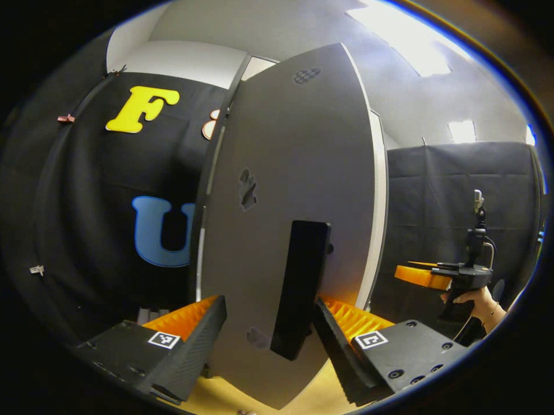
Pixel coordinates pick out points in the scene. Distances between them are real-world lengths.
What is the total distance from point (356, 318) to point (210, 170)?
12.02 inches

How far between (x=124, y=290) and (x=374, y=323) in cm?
77.6

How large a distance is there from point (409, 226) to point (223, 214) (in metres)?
1.196

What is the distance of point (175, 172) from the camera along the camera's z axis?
2.008 ft

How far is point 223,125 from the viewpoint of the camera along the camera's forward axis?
1.014 ft

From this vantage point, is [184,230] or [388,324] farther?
[184,230]

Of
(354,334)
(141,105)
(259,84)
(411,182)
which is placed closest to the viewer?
(354,334)

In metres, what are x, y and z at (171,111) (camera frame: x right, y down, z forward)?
(-0.432, -0.461, 0.578)

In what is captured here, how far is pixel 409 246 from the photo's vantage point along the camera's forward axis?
0.935 metres

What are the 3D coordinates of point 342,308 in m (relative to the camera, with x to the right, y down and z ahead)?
(0.048, 0.082, 0.108)

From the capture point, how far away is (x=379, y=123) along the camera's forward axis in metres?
0.545

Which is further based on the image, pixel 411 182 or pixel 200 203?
pixel 411 182

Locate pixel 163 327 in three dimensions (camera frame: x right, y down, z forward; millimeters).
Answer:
(-66, 81, 71)

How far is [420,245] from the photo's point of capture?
863 millimetres

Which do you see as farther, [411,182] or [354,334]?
[411,182]

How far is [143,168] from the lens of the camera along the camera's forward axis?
1.730 feet

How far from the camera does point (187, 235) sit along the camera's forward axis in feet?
2.092

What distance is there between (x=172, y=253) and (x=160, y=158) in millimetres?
415

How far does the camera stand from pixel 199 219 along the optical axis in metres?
0.287

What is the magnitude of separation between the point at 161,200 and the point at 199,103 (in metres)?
0.522

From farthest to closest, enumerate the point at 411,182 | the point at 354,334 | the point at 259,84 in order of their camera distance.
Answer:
the point at 411,182 → the point at 259,84 → the point at 354,334

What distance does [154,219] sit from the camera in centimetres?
55.9

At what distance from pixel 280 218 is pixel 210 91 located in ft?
2.923
